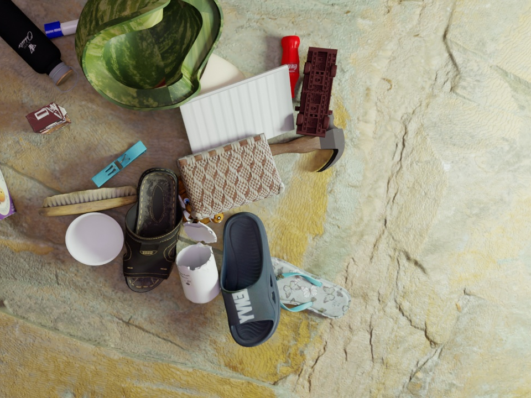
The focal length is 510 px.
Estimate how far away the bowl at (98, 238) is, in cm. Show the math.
Endpoints: (65, 238), (124, 238)
Real size ~ 11.5 cm
Size in pixels = 124 - 65 = 59 px
Distance from the camera = focal length * real size / size in pixels = 510 * 11.5 / 59 = 99.4 cm
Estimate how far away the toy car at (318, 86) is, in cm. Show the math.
Endpoints: (320, 48), (311, 135)
Real size ~ 17.4 cm
Size in pixels = sqrt((320 - 311)**2 + (135 - 48)**2) = 87 px
Distance from the camera = focal length * real size / size in pixels = 510 * 17.4 / 87 = 102.0 cm
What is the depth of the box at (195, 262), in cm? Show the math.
Endpoints: (194, 223), (199, 303)
Real size ~ 15.7 cm
Size in pixels = sqrt((199 - 194)**2 + (303 - 223)**2) = 80 px
Distance from the camera = focal length * real size / size in pixels = 510 * 15.7 / 80 = 100.1 cm
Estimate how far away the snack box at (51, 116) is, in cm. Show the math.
Endpoints: (31, 127), (65, 110)
Real size ~ 6.9 cm
Size in pixels = sqrt((65 - 31)**2 + (127 - 110)**2) = 38 px
Distance from the camera = focal length * real size / size in pixels = 510 * 6.9 / 38 = 92.6 cm
